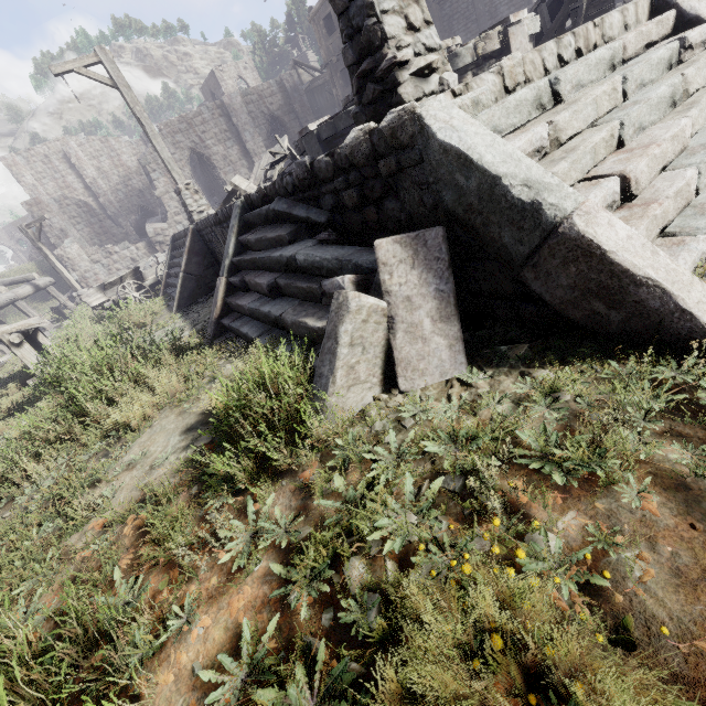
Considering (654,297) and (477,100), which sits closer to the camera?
(654,297)

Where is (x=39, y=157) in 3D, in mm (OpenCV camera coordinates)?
(-30506, -19033, 34312)

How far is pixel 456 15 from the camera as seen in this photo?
829 inches

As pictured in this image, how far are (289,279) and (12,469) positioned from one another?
13.0ft

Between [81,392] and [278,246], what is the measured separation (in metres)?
3.16

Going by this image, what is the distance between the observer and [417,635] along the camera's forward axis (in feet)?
3.99

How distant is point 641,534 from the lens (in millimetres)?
1331

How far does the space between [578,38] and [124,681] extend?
5.37 m

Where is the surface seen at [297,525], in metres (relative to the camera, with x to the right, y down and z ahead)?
(-0.32, 0.98, 2.00)

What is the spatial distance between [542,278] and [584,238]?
372 millimetres

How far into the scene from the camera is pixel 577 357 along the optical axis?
7.06 ft

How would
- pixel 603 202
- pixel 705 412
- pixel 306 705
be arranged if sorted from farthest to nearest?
pixel 603 202
pixel 705 412
pixel 306 705

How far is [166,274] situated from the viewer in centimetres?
1195

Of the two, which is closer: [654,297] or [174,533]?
[654,297]

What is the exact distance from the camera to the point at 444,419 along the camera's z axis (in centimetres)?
218

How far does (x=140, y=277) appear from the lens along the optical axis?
43.5 feet

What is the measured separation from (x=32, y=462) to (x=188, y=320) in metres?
3.97

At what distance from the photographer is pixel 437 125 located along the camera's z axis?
7.37 ft

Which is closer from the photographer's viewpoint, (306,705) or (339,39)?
(306,705)

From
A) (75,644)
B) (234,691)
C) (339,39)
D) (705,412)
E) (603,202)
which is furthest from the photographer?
(339,39)

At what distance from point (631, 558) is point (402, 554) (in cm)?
87

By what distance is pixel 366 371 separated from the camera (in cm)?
259

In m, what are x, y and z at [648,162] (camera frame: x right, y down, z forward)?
(2.06, -1.33, 2.46)
